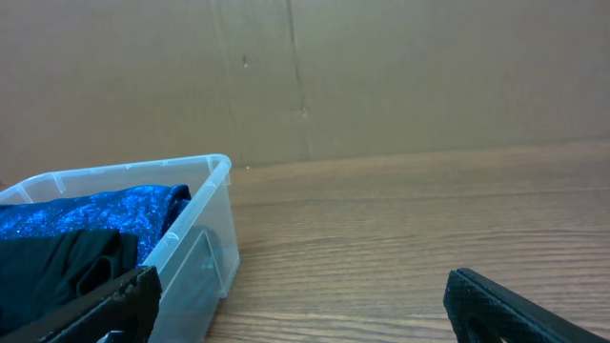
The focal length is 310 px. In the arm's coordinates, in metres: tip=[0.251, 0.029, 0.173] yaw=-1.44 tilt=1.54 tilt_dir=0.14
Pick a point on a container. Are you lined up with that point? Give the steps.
Container: at (193, 256)
Going straight down, the gripper lands: below the picture
Offset right in the picture ~ -0.113 m
Offset up in the picture ~ 0.140 m
Picture right, in the arm's axes = (cos(yaw), sin(yaw)) = (cos(-1.44), sin(-1.44)) = (0.130, -0.991)
Picture up, in the arm's axes = (-sin(yaw), cos(yaw)) = (0.991, 0.130)
Move = offset right * picture right + offset up * picture up = -0.113 * (0.130, -0.991) + 0.140 * (0.991, 0.130) = (0.124, 0.130) m
Target = tip + move = (0.251, 0.029) + (0.124, 0.130) = (0.375, 0.159) m
Length of the move = sqrt(0.124**2 + 0.130**2) = 0.180 m
Lined up (within 0.02 m)? 0.180 >= 0.02, so no
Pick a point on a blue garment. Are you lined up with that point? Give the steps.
Blue garment: at (138, 211)
Going straight down, the gripper lands: below the picture
Offset right in the picture ~ -0.170 m
Offset up in the picture ~ 0.176 m
Picture right, in the arm's axes = (cos(yaw), sin(yaw)) = (cos(-1.44), sin(-1.44)) = (0.130, -0.991)
Picture up, in the arm's axes = (-sin(yaw), cos(yaw)) = (0.991, 0.130)
Move = offset right * picture right + offset up * picture up = -0.170 * (0.130, -0.991) + 0.176 * (0.991, 0.130) = (0.152, 0.191) m
Target = tip + move = (0.251, 0.029) + (0.152, 0.191) = (0.403, 0.220) m
Length of the move = sqrt(0.152**2 + 0.191**2) = 0.244 m
Lined up (within 0.02 m)? 0.244 >= 0.02, so no
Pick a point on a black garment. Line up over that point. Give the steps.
Black garment: at (53, 267)
Going straight down, the gripper lands: below the picture
Offset right in the picture ~ -0.196 m
Offset up in the picture ~ 0.099 m
Picture right, in the arm's axes = (cos(yaw), sin(yaw)) = (cos(-1.44), sin(-1.44)) = (0.130, -0.991)
Picture up, in the arm's axes = (-sin(yaw), cos(yaw)) = (0.991, 0.130)
Move = offset right * picture right + offset up * picture up = -0.196 * (0.130, -0.991) + 0.099 * (0.991, 0.130) = (0.073, 0.207) m
Target = tip + move = (0.251, 0.029) + (0.073, 0.207) = (0.324, 0.236) m
Length of the move = sqrt(0.073**2 + 0.207**2) = 0.219 m
Lined up already (within 0.02 m)? 0.219 >= 0.02, so no
